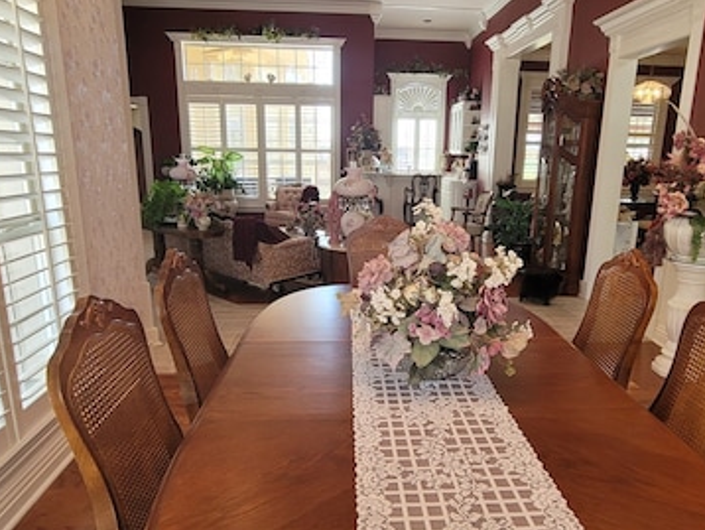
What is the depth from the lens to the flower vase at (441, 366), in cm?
132.9
